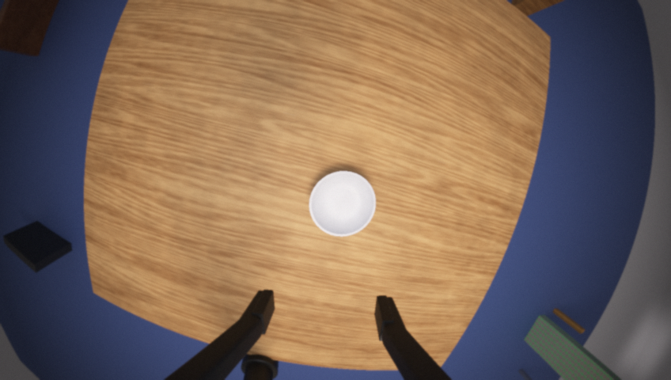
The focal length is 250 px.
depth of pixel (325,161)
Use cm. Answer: Estimated at 41.9 cm.
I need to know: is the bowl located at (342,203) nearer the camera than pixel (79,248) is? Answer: yep
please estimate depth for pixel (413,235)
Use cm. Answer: It's about 46.5 cm away.
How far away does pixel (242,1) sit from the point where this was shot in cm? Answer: It's about 34.3 cm away.
